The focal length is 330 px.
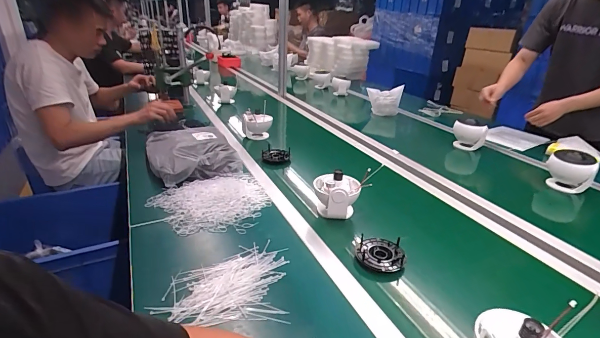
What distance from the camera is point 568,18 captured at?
1266 mm

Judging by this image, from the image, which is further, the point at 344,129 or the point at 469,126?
the point at 344,129

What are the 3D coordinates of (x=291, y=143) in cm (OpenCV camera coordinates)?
(-3.9, -10.9, 145.0)

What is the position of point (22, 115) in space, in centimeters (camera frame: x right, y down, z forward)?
(-95.2, -18.5, 113.8)

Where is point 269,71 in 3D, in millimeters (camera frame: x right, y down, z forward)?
(-248, -788, 2690)

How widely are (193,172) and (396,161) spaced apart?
2.264ft

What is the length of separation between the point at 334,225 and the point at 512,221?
0.49m

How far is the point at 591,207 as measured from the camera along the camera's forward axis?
1.05 m

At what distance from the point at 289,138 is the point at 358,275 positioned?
0.90 meters

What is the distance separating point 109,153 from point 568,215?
163.7cm

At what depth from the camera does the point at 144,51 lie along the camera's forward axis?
4.956 feet

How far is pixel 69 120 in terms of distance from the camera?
42.47 inches

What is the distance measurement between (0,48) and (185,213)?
201.5 cm

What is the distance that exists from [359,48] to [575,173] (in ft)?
5.40

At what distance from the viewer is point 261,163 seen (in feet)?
3.68

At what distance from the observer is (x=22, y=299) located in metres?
0.21

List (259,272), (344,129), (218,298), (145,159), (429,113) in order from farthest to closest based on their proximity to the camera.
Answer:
(429,113) → (344,129) → (145,159) → (259,272) → (218,298)

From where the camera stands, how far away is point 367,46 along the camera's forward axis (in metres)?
2.40

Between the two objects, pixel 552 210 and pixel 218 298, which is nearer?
pixel 218 298

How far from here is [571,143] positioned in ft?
4.08

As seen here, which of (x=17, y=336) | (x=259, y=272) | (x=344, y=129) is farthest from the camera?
(x=344, y=129)

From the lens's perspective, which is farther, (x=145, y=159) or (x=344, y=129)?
(x=344, y=129)

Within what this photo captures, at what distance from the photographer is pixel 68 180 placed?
126.5 centimetres
